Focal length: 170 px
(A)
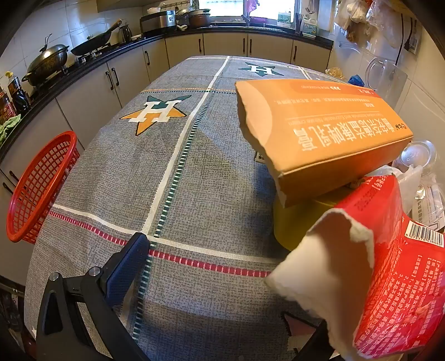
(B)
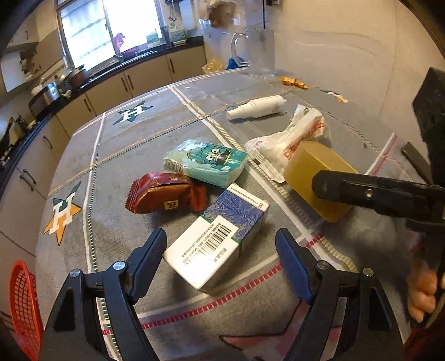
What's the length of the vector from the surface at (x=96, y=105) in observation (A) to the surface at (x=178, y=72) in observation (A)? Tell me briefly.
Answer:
About 70.4 centimetres, straight-line.
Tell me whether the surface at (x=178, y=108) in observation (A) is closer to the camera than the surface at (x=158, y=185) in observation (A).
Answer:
no
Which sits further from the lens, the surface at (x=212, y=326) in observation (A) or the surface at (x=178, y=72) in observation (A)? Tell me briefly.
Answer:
Probably the surface at (x=178, y=72) in observation (A).
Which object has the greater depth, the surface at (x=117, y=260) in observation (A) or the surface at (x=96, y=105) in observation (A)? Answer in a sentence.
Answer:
The surface at (x=96, y=105) in observation (A) is deeper.
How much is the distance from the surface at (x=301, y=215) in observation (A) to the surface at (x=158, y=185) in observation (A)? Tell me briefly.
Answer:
Best guess: 11.1 centimetres.
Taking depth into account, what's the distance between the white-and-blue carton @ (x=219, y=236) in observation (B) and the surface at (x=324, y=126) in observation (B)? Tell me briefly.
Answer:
About 17.9 centimetres.
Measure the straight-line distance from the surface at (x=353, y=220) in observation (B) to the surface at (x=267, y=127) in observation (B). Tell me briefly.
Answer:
Looks like 17.3 centimetres.
